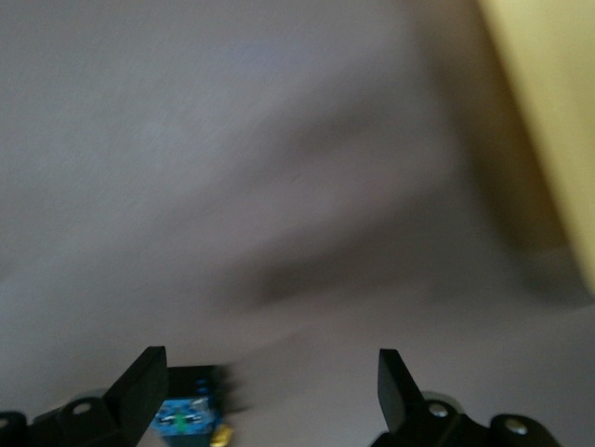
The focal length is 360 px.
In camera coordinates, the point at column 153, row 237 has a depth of 19.8 centimeters.
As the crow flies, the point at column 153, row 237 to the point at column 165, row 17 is 11.0 centimeters.
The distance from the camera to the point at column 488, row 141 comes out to 17.8 centimeters.
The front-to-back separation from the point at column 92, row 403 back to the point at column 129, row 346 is 11.2 centimeters.
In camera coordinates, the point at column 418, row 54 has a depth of 16.8 centimeters.
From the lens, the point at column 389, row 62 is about 17.0 centimeters away.
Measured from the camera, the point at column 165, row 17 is 16.7 centimeters away.
